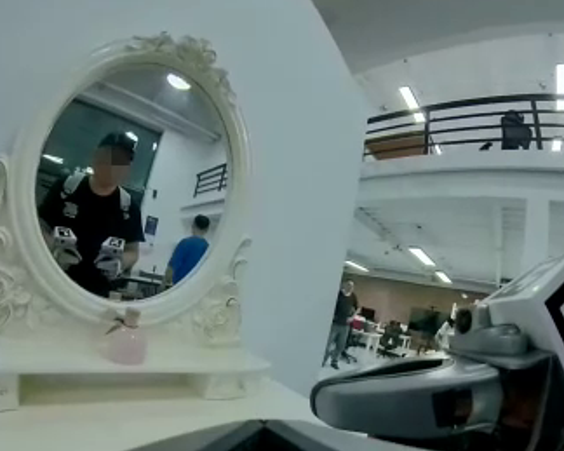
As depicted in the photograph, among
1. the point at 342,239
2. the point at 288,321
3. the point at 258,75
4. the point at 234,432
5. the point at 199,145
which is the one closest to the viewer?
the point at 234,432

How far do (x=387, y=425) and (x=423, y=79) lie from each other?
211.44 inches

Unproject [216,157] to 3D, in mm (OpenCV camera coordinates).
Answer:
(-171, -186, 703)

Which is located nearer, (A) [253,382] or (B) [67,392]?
(B) [67,392]

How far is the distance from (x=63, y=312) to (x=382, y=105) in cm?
561.8

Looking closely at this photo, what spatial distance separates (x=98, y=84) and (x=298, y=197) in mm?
651

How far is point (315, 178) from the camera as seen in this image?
3.260 ft

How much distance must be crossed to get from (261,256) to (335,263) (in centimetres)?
44.4

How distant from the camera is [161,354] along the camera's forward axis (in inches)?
19.48

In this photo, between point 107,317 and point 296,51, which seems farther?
point 296,51

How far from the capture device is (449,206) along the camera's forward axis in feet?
9.22

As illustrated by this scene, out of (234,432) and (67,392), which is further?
(67,392)

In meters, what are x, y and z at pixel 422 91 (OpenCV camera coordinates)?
(2.432, -2.427, 4.347)

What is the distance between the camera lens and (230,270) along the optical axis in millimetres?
679

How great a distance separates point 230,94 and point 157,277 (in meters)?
0.50

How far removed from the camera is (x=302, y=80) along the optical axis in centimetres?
93.7

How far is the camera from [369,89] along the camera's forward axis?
4.72m

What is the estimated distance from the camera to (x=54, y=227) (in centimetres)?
41.8

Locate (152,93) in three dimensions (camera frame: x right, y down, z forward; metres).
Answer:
(-0.293, -0.324, 0.572)

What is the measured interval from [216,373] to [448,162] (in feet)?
9.93

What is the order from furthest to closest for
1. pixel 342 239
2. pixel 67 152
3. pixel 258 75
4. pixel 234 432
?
1. pixel 342 239
2. pixel 258 75
3. pixel 67 152
4. pixel 234 432

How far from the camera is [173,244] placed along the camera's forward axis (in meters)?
0.61

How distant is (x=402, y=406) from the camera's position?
0.347 feet
